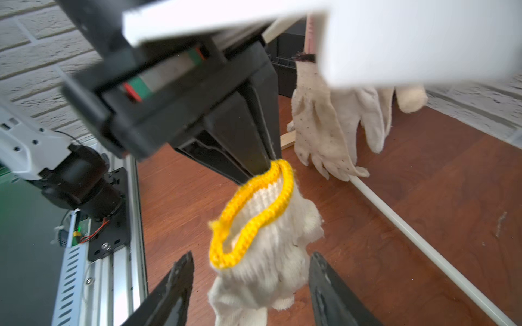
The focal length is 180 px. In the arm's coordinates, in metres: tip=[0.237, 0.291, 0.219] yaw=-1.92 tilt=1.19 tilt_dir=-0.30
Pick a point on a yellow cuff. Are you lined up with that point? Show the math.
Yellow cuff: at (254, 225)
Where the gripper would land, going straight down: (253, 264)
Gap right in the picture ≈ 0.003 m
Gap up in the picture ≈ 0.012 m
Picture right, in the arm's axes = (cos(yaw), sin(yaw)) = (cos(-1.92), sin(-1.92)) = (-0.342, -0.940)
Picture up, in the arm's axes = (-sin(yaw), cos(yaw)) = (0.940, -0.342)
Move = gap right · picture right + gap up · picture up = 0.003 · (-0.342, -0.940) + 0.012 · (0.940, -0.342) = (0.010, -0.007) m
Target = tip + move = (0.237, 0.291) + (0.010, -0.007) = (0.247, 0.284) m
Distance to move = √(0.010² + (-0.007)²) = 0.012 m
Lined up (within 0.02 m)? 0.012 < 0.02, so yes
